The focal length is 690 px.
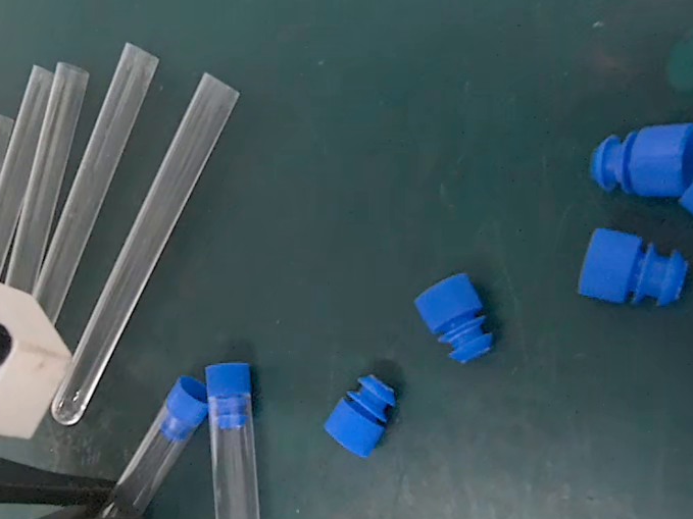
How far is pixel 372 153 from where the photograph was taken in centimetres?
23.8

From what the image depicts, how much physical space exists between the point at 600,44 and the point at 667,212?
4.8 centimetres

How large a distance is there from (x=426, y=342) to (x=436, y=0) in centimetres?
10.2

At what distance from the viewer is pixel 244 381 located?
9.49 inches

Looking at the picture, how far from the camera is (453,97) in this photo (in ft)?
0.750

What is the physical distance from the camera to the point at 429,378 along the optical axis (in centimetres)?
21.4

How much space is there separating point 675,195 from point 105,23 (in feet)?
0.821

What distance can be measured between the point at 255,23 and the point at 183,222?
0.077 metres

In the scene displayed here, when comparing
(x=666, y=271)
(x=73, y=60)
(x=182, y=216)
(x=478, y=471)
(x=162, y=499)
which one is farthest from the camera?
(x=73, y=60)

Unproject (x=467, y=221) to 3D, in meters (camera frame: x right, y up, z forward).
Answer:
(0.033, 0.009, 0.218)

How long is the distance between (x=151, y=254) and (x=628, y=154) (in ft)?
0.570

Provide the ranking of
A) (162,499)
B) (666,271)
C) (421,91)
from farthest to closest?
1. (162,499)
2. (421,91)
3. (666,271)

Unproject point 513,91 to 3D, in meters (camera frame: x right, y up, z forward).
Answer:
(0.045, 0.044, 0.220)

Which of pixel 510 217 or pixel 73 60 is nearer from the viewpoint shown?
pixel 510 217

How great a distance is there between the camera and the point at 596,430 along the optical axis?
0.191 m

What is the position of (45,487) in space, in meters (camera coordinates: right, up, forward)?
(-0.112, -0.080, 0.234)

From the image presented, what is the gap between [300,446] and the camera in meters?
0.230

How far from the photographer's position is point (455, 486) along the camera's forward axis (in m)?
0.204

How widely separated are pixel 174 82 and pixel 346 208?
0.106 m

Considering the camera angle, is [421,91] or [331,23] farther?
[331,23]

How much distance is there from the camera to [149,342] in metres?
0.272

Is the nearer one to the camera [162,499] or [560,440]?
[560,440]

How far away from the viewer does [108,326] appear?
285mm
